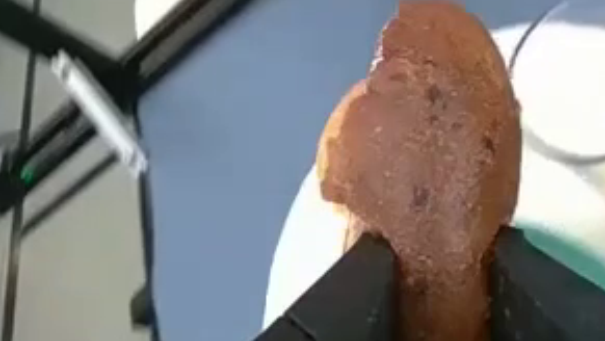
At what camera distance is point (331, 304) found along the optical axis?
0.078 m

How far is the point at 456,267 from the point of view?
9.5 cm

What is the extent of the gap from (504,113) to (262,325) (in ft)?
1.509

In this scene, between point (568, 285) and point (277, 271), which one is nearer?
point (568, 285)

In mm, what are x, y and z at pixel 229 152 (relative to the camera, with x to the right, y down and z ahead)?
(-67, -17, 646)

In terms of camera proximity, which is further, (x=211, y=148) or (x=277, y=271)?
(x=211, y=148)

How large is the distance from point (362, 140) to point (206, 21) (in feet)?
2.201

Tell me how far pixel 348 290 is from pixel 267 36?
61.6cm

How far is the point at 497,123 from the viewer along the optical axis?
0.317 ft

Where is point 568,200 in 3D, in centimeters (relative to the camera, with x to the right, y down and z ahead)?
(16.5, 1.9, 40.4)

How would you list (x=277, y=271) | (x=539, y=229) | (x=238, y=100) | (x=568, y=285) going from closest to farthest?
(x=568, y=285), (x=539, y=229), (x=277, y=271), (x=238, y=100)

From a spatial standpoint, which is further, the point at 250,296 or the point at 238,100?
the point at 238,100

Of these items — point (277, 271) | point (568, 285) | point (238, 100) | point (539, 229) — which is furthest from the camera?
point (238, 100)

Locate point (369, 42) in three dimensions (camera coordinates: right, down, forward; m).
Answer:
(0.058, -0.111, 0.577)

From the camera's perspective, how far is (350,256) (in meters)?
0.093

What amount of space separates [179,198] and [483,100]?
23.37 inches

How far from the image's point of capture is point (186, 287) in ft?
2.010

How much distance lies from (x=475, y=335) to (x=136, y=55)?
73.0 centimetres

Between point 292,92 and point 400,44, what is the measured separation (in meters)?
0.524

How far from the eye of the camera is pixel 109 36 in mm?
738

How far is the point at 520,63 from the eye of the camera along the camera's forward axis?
18.23 inches

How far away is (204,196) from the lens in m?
0.645

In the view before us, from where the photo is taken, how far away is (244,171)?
622 millimetres
